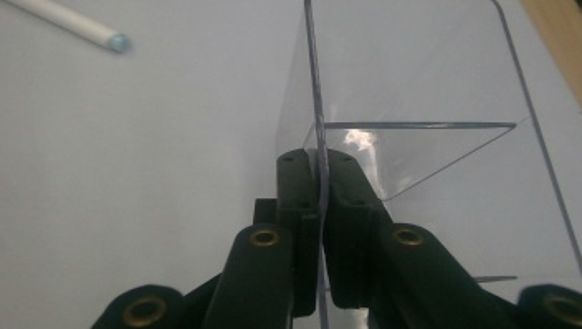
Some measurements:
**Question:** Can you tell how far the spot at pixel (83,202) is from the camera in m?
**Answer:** Roughly 0.186 m

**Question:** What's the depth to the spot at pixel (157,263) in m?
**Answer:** Roughly 0.185 m

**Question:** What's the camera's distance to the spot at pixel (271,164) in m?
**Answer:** Roughly 0.220 m

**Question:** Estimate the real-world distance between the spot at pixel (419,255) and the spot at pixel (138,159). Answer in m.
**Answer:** Roughly 0.176 m

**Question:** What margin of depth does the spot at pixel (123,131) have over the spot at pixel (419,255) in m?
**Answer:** Roughly 0.139 m

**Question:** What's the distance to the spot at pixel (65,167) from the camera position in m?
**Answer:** Roughly 0.189 m

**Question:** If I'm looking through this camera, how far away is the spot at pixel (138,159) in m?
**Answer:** Roughly 0.200 m

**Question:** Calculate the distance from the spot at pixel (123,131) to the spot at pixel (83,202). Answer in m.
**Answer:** Roughly 0.045 m

